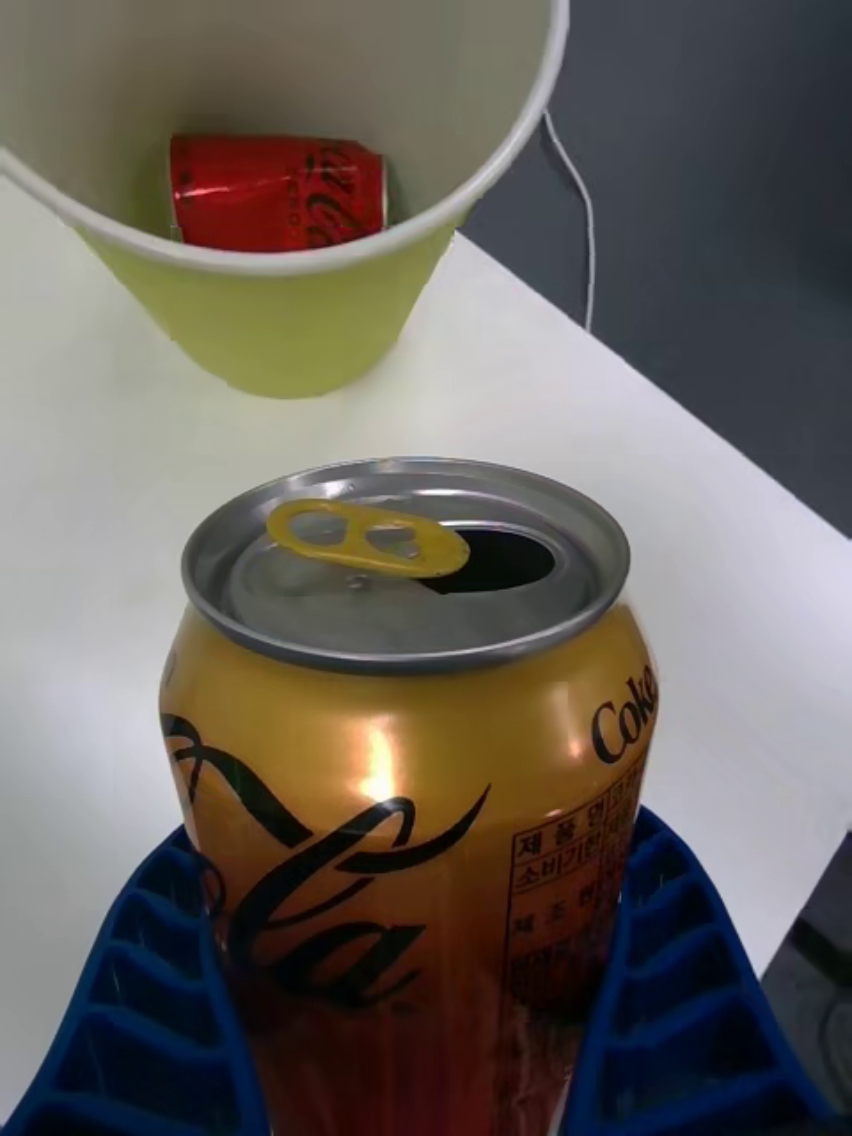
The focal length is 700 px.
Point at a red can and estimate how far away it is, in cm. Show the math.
Location: (276, 192)
Opposite edges: (171, 194), (386, 194)
Span in the image = 386 - 171 = 215 px
Physical span ≈ 11.3 cm
Depth = focal length * physical span / span in the image = 700 * 11.3 / 215 = 36.8 cm
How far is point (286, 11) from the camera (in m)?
0.336
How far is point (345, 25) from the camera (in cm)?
33.6
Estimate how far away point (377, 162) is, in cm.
37.4
